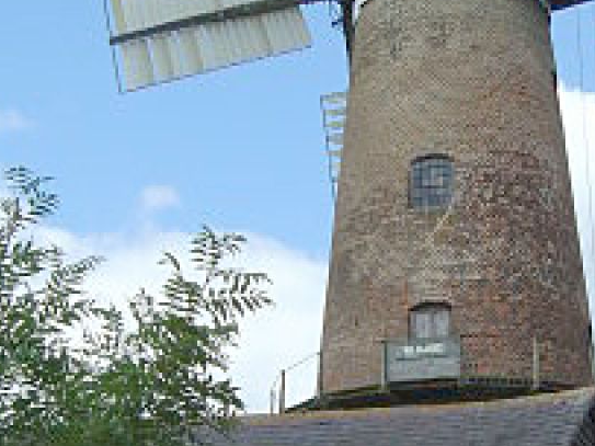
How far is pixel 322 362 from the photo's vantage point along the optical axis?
20.4 metres

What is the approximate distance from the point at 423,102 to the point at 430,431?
250 inches

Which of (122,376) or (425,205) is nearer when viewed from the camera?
(122,376)

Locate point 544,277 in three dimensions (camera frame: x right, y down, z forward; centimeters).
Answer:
(310, 69, 2004)

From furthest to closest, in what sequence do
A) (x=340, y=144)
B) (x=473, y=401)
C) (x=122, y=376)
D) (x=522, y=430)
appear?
1. (x=340, y=144)
2. (x=473, y=401)
3. (x=522, y=430)
4. (x=122, y=376)

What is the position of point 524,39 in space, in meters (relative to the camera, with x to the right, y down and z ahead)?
(3.10, -2.50, 21.81)

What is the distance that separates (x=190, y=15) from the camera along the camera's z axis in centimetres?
2539

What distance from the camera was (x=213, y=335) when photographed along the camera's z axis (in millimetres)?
8333

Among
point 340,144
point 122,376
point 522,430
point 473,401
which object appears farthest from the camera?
point 340,144

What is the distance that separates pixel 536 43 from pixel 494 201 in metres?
2.91

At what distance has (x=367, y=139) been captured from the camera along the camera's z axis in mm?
21473

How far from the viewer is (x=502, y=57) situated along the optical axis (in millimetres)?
21360

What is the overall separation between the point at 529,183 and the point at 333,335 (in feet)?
10.5

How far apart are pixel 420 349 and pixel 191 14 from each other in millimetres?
8273

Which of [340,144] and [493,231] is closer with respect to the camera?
[493,231]

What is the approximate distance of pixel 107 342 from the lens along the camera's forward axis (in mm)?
8403

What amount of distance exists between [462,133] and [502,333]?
9.36ft

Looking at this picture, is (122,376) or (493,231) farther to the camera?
(493,231)

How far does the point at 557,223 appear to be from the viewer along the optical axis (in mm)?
20653

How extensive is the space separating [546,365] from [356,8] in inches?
254

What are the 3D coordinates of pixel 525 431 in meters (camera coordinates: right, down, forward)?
(2.19, 2.01, 15.37)

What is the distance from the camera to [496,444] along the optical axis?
15.0m

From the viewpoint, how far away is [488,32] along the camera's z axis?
2151 cm
